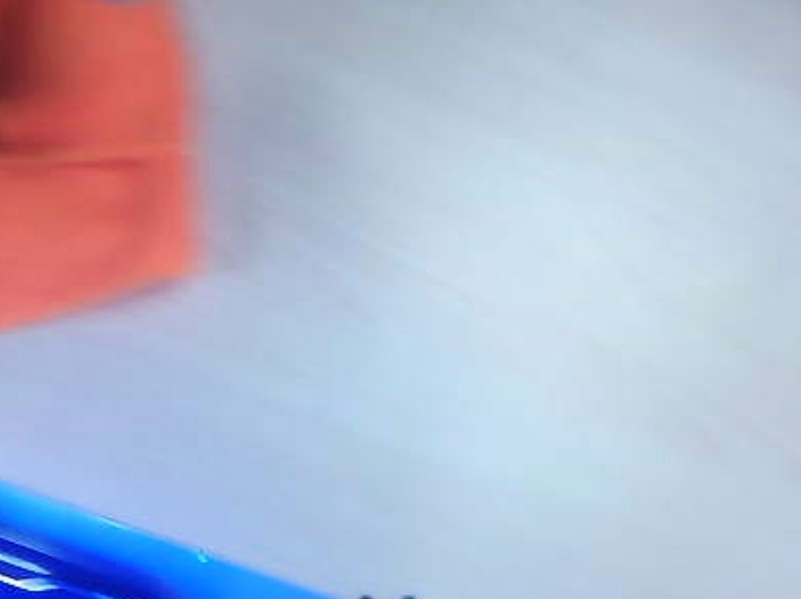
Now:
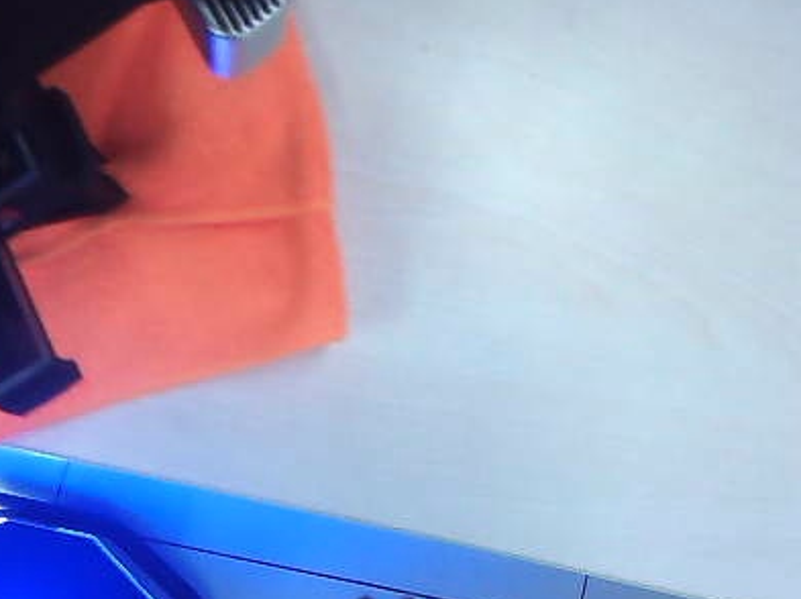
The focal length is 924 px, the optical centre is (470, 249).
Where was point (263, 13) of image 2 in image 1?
moved
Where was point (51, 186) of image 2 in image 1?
moved
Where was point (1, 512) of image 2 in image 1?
[47, 575]
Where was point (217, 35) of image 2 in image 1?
moved
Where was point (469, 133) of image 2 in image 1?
[585, 265]
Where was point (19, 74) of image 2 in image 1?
moved
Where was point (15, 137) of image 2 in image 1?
moved
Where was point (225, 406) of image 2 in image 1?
[337, 508]
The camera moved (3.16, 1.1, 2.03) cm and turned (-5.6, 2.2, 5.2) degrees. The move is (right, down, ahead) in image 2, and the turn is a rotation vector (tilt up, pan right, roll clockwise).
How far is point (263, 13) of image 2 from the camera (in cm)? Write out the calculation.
In image 1: it moved, so can't triangulate
Estimated depth ≈ 21.9 cm
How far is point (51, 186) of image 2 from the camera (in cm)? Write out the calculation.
In image 1: it moved, so can't triangulate
Estimated depth ≈ 22.8 cm
